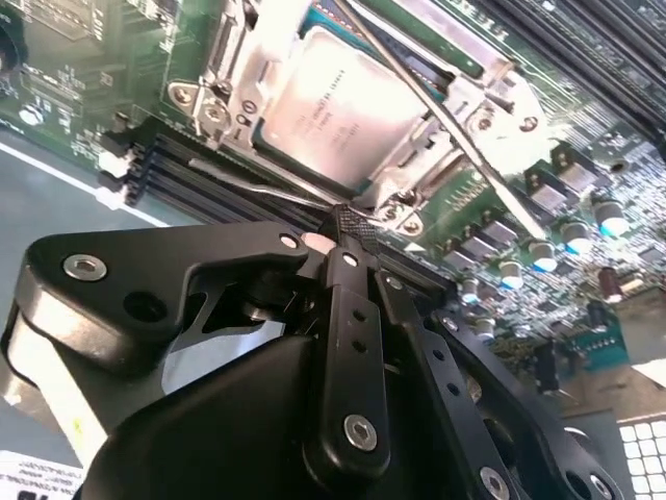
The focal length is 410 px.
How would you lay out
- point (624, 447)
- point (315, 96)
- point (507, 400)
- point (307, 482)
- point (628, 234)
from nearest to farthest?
point (307, 482) < point (507, 400) < point (315, 96) < point (628, 234) < point (624, 447)

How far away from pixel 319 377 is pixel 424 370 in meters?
0.025

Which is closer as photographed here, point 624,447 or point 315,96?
point 315,96

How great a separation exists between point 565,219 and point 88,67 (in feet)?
0.557

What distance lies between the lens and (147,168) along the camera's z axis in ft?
0.509

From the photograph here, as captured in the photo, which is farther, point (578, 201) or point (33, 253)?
point (578, 201)

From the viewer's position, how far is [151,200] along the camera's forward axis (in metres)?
0.178

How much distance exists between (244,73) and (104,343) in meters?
0.086

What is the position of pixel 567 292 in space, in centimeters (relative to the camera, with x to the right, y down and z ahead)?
(9.8, 1.8, 16.9)

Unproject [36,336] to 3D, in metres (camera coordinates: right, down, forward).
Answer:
(-0.048, 0.014, 0.066)

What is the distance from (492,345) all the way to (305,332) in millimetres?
146

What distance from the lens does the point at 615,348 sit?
0.177 m

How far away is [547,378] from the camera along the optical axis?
19.0 centimetres

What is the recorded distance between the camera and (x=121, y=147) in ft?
0.444

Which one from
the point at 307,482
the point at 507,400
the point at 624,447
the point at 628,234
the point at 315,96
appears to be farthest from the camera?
the point at 624,447

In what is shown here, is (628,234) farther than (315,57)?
Yes

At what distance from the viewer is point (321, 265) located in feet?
0.388

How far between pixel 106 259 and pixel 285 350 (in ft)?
0.121

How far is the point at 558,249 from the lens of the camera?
0.153 meters

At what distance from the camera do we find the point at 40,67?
140mm

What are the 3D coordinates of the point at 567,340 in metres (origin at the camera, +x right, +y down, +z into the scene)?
(0.112, 0.043, 0.194)

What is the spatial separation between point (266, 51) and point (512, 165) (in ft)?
0.269

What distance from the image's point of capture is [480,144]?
0.122 m
